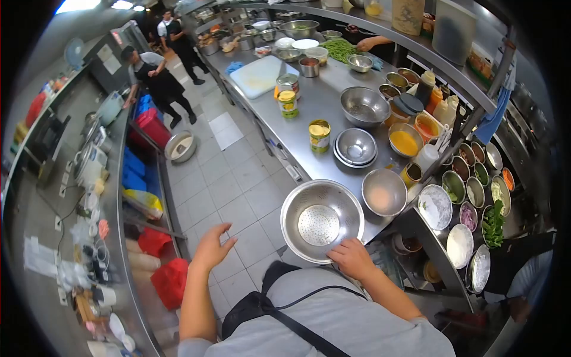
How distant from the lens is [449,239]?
42.5 centimetres

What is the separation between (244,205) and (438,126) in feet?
5.236

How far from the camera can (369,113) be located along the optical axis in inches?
29.66

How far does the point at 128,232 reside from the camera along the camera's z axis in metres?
1.309

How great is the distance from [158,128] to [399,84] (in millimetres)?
2596

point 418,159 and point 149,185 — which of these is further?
point 149,185

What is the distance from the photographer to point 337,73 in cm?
98.3

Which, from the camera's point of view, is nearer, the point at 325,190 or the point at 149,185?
the point at 325,190

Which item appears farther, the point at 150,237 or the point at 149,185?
the point at 149,185

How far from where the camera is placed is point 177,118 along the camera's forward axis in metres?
2.491

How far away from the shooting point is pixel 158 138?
6.564 feet

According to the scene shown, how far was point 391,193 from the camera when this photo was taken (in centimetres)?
57.6

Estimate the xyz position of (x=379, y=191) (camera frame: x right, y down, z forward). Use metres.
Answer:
(0.342, 0.036, 0.580)

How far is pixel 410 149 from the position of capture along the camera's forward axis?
0.634 meters

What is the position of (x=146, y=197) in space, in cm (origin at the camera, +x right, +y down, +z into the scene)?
(-129.8, 15.6, 139.7)

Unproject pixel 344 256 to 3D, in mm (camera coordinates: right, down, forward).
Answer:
(157, 191, 416)

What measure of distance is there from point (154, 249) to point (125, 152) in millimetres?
1093

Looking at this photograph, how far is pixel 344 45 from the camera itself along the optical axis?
1081 millimetres

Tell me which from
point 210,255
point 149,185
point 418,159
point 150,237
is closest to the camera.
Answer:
point 210,255

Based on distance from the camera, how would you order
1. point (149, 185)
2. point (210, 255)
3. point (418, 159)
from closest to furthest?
point (210, 255), point (418, 159), point (149, 185)

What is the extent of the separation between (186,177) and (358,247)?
2046mm

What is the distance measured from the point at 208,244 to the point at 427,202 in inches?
30.47

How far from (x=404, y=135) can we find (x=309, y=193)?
52.2 centimetres
